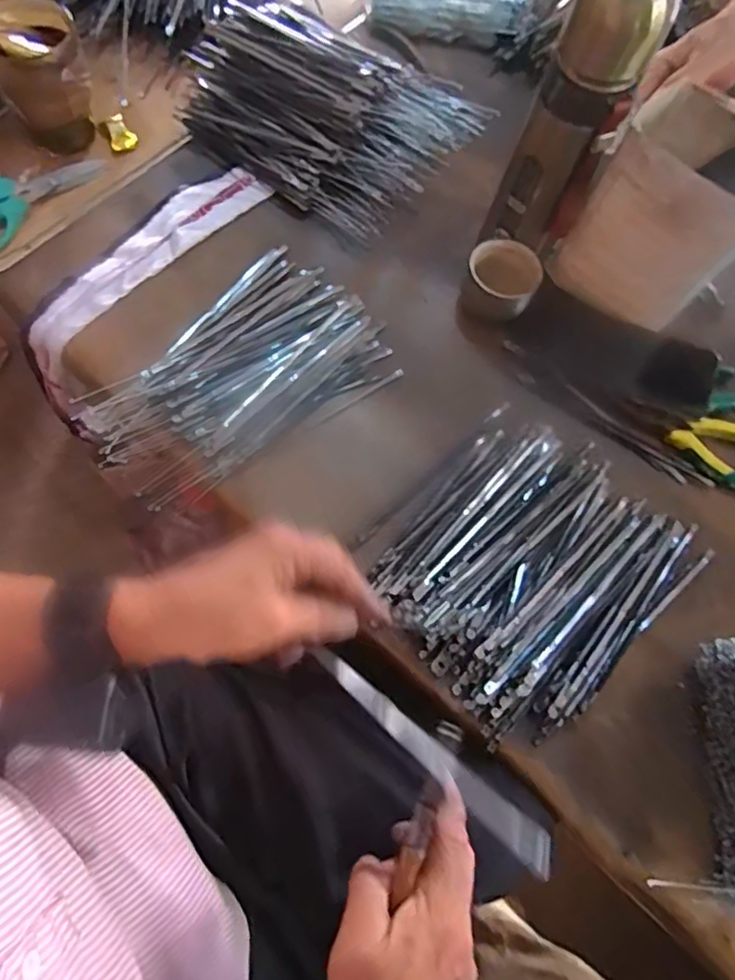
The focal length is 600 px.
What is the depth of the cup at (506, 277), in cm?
54.0
